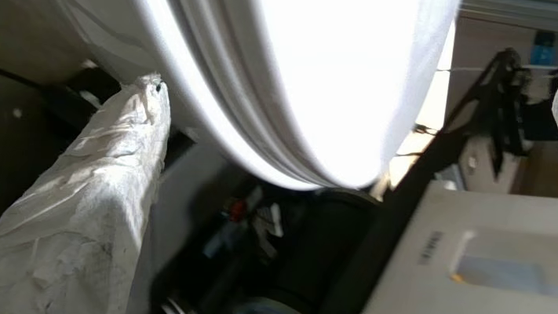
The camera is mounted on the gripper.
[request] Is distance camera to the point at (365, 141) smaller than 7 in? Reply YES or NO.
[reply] NO
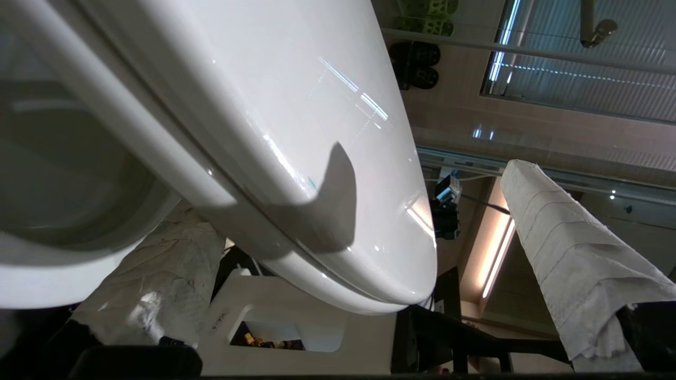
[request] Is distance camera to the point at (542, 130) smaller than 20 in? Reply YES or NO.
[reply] NO
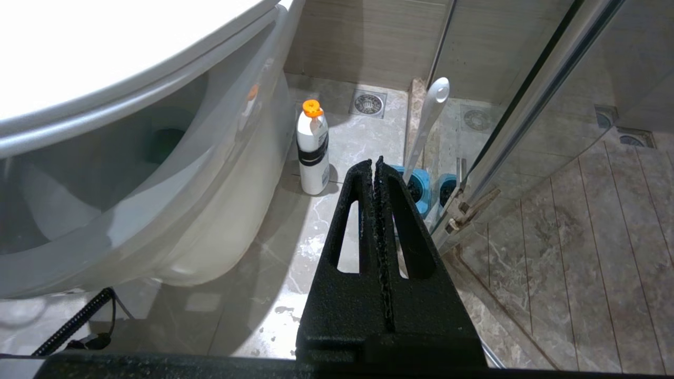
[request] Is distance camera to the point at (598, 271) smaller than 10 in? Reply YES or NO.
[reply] NO
